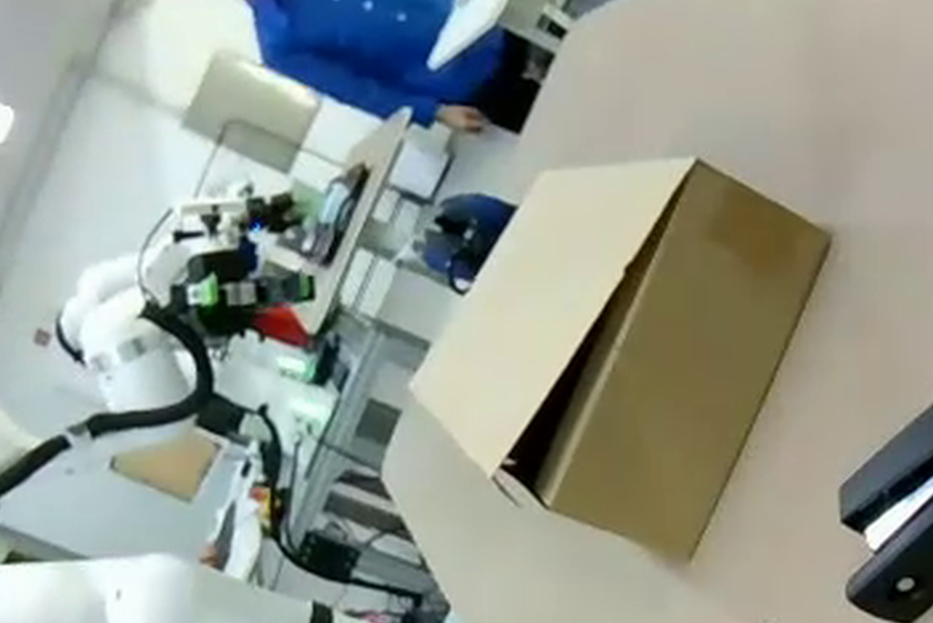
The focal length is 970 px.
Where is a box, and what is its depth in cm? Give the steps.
Position in the image: (624, 345)
Endpoints: (535, 506), (698, 160)
Size in pixels = sqrt((698 - 535)^2 + (506 - 160)^2) = 382 px
Physical size ≈ 18.1 cm
Depth = focal length * physical size / size in pixels = 970 * 18.1 / 382 = 46.0 cm
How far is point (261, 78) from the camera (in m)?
6.03
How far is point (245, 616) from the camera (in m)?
0.88
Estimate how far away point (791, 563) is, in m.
0.40
